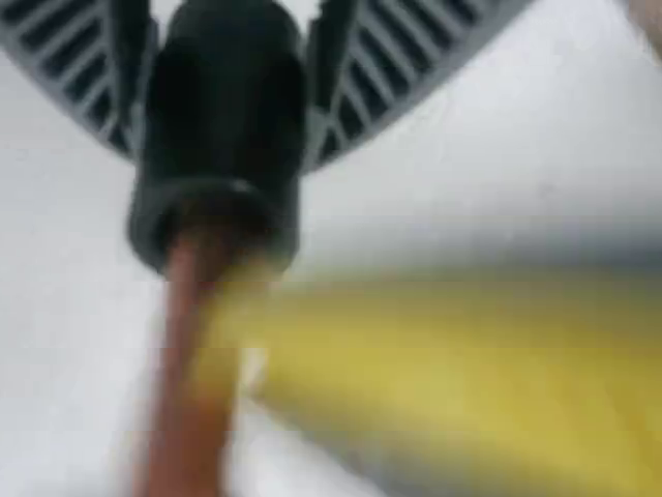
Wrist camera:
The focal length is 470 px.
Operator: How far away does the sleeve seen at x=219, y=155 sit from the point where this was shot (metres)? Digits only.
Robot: 0.058
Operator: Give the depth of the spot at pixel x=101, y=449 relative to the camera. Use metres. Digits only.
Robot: 0.215
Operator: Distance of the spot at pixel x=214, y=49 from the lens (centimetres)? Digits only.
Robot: 6.4
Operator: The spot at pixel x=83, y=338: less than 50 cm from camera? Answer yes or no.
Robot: Yes.
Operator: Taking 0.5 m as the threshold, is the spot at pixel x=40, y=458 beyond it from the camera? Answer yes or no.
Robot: No.
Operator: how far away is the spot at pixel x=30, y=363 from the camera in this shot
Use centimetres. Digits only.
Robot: 23.7
